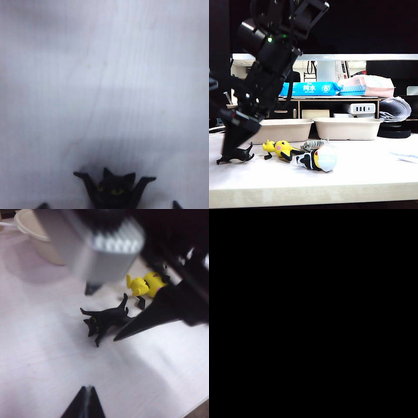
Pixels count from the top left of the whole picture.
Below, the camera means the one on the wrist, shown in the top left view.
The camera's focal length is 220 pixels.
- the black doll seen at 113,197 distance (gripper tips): 0.01 m
